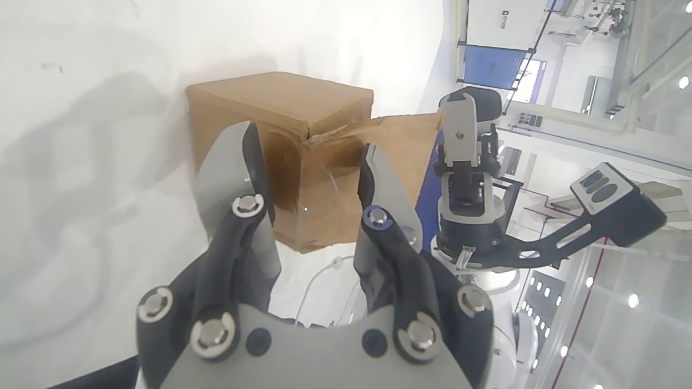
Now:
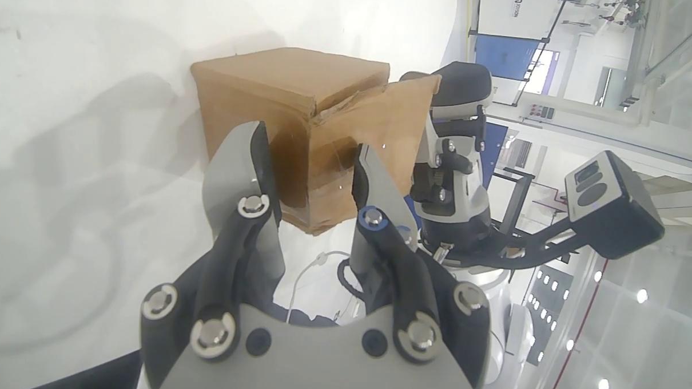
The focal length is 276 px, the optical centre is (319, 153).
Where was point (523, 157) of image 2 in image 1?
[513, 165]
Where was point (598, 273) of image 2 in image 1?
[590, 279]
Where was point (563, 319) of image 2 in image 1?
[557, 325]
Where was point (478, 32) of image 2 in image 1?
[467, 43]
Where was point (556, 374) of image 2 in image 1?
[551, 381]
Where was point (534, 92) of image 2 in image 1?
[522, 101]
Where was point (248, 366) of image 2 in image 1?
on the gripper
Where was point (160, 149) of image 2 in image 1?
[156, 164]
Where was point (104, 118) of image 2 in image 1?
[103, 136]
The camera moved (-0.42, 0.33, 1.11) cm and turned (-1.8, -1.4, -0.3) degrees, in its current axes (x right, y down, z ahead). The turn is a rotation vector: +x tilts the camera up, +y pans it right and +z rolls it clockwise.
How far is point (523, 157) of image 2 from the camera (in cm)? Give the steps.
In image 1: (513, 165)
Lens distortion: small
With the camera's turn undone = (513, 165) rotated by (1.8, 1.4, 0.3) degrees = (523, 158)
Disparity in y = 158 − 157 = 1 px, too small to triangulate
Depth ≈ 567.4 cm
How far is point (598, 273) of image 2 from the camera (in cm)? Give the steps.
In image 1: (590, 279)
Lens distortion: too large to triangulate
Depth ≈ 490.1 cm
